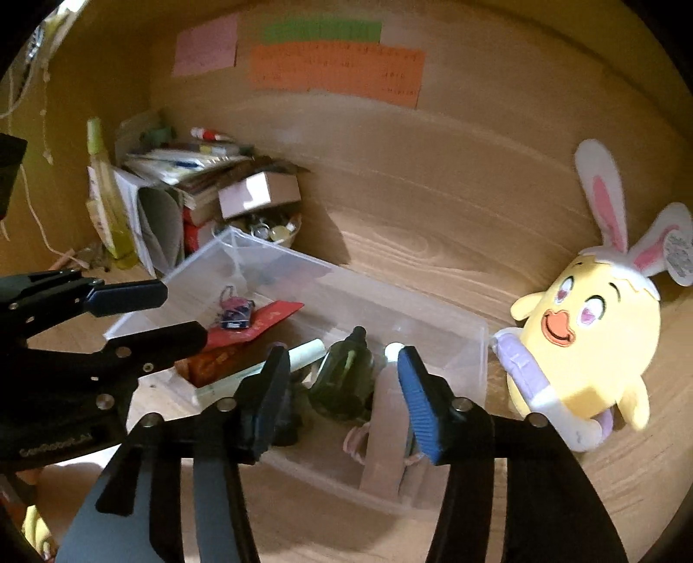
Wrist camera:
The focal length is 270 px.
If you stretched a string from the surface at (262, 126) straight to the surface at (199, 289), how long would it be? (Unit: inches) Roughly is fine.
9 inches
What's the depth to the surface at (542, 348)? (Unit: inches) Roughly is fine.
7 inches
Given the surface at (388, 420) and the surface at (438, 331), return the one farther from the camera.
The surface at (438, 331)
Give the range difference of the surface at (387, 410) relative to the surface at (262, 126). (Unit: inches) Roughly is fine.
-4 inches
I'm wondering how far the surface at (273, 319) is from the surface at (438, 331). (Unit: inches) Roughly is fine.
6 inches
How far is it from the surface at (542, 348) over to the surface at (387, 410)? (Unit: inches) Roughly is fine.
6 inches
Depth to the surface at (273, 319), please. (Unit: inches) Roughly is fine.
9 inches
